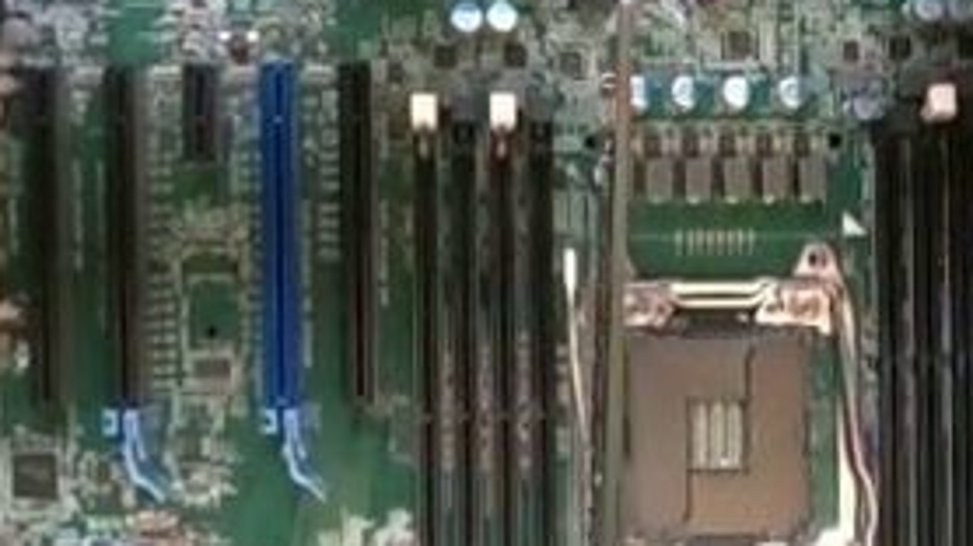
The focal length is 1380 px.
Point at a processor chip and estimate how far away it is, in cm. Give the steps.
Location: (719, 397)
Edge pixels: (717, 334), (717, 544)
Span in the image = 544 - 334 = 210 px
Real span ~ 5.6 cm
Distance from the camera = focal length * real span / span in the image = 1380 * 5.6 / 210 = 36.8 cm
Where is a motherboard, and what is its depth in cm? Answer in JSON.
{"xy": [236, 292], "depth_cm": 36.8}
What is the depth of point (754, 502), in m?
0.371
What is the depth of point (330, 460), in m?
0.368
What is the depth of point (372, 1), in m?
0.370
